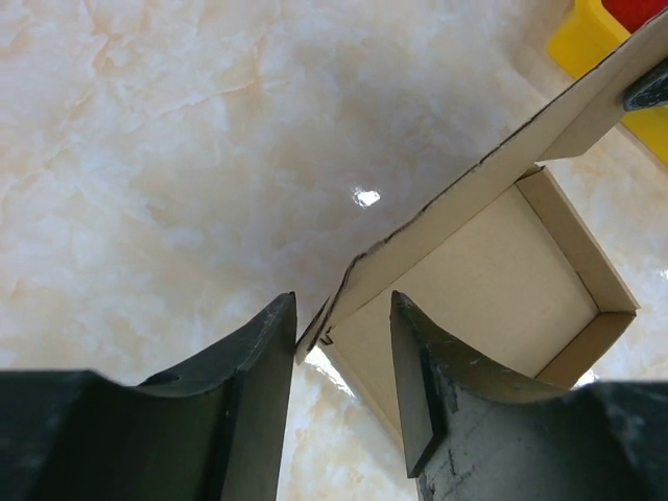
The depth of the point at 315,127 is 29 centimeters.
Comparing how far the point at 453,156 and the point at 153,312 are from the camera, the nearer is the point at 153,312.
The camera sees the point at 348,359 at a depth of 29 centimeters.
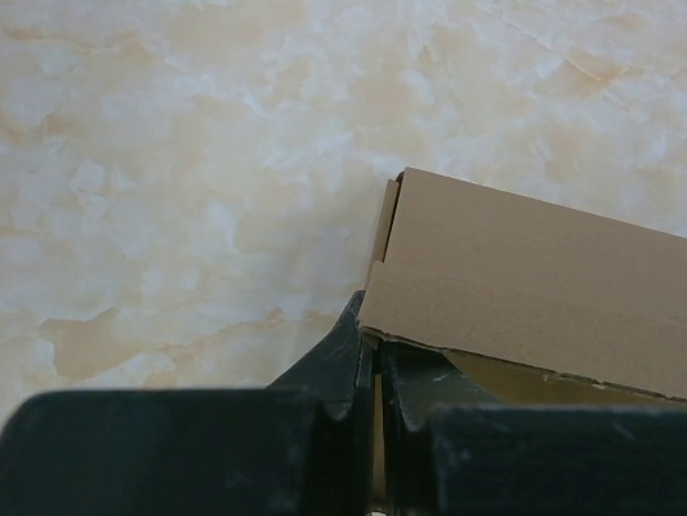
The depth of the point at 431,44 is 30 centimeters.
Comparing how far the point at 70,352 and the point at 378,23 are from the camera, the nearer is the point at 70,352.
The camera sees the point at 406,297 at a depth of 11 centimeters.
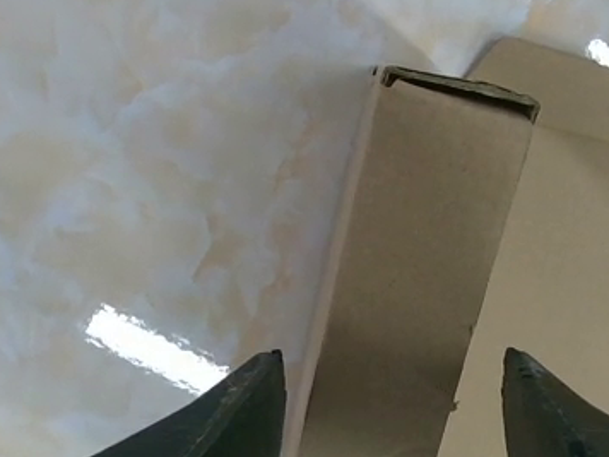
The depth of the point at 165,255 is 26 centimeters.
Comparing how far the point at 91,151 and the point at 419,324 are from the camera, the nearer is the point at 419,324.
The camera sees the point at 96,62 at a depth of 24 centimeters.
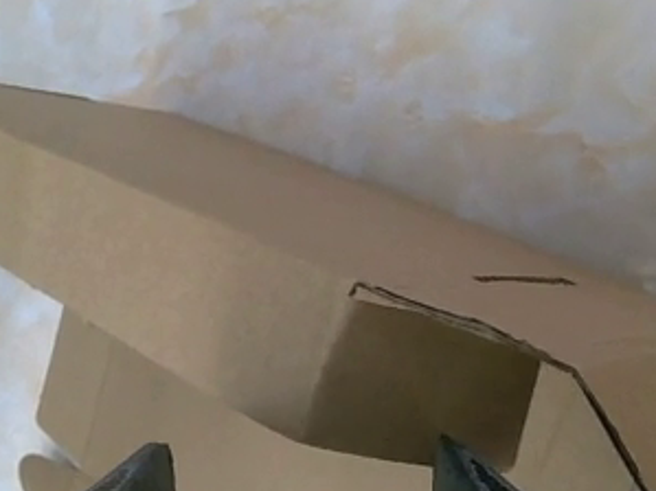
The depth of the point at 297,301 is 15 centimeters.
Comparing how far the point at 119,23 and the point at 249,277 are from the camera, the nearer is the point at 249,277.
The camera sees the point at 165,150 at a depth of 25 centimeters.
